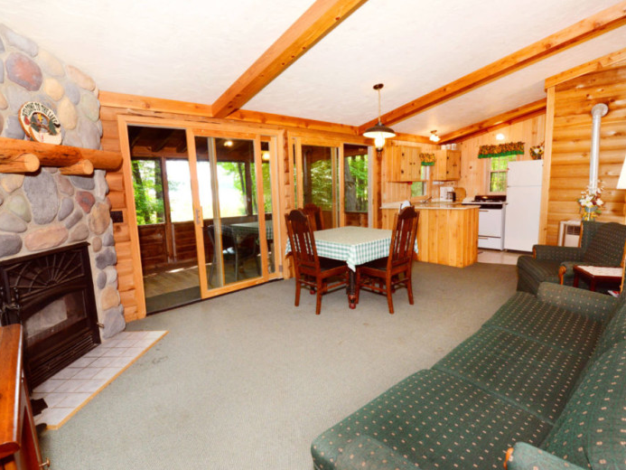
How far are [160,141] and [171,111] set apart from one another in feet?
7.38

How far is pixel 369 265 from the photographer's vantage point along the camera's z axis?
348 centimetres

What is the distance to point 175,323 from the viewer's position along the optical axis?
11.0ft

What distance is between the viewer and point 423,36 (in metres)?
2.99

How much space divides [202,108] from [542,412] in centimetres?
398

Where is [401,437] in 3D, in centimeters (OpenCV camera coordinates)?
(30, 68, 107)

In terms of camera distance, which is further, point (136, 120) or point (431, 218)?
point (431, 218)

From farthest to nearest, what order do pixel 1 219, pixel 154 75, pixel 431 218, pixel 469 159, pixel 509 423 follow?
pixel 469 159, pixel 431 218, pixel 154 75, pixel 1 219, pixel 509 423

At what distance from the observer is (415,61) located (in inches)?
136

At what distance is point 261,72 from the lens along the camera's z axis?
2.91 m

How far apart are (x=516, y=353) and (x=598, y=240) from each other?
227 cm

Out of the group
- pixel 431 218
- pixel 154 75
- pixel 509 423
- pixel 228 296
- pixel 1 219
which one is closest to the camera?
pixel 509 423

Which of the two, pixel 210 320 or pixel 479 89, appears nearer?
pixel 210 320

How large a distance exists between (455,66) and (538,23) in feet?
2.85

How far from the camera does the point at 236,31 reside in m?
2.52

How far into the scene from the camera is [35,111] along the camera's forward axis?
2.30m

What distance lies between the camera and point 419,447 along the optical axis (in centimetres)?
104

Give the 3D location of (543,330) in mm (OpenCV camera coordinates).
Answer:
(1337, 551, 1822)

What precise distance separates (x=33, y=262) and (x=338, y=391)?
2.26m

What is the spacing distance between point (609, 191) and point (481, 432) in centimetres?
484

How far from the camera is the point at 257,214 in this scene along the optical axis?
444 centimetres

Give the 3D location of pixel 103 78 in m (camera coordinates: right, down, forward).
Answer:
(-1.84, -1.38, 2.96)

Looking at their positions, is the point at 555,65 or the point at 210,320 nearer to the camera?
the point at 210,320
